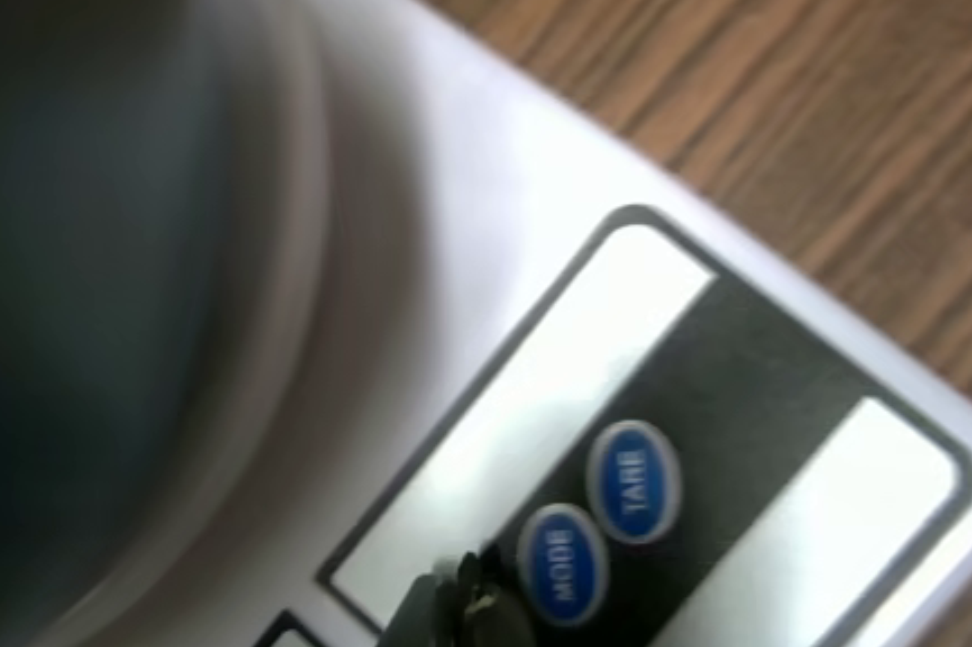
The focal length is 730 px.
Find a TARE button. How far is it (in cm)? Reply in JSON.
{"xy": [636, 490], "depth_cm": 9.4}
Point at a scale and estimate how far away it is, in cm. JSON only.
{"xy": [557, 308], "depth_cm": 9.7}
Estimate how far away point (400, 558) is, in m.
0.099
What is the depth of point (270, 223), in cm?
9.9
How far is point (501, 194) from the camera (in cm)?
10.0
